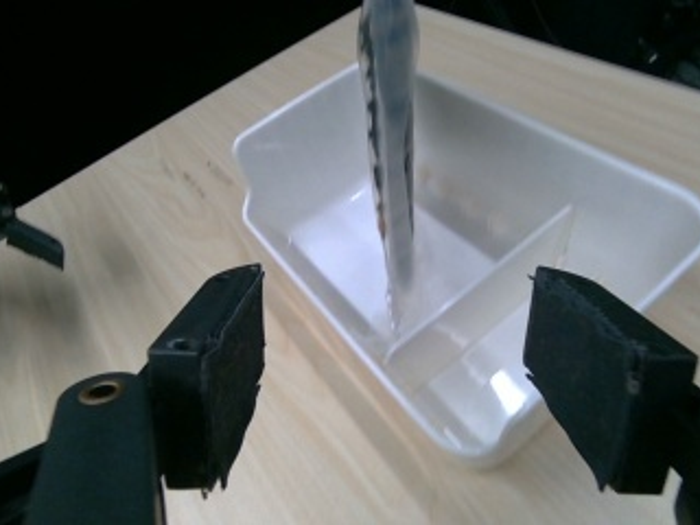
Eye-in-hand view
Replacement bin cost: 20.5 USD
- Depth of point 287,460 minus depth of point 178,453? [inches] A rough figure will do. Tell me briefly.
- The difference in camera distance, point 287,460 minus point 178,453, is 7 inches.
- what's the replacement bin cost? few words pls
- 20.5 USD
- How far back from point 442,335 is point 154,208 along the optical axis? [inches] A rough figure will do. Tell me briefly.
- Point 154,208 is more remote from the camera than point 442,335 by 8 inches.
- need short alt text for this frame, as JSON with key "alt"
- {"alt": "Black gripper fingers in front of a white divided bin, with a clear plastic item above it"}
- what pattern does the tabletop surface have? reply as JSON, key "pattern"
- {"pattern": "wood grain"}
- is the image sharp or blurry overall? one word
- Blurry
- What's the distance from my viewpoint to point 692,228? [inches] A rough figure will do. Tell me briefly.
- The depth of point 692,228 is 8 inches.
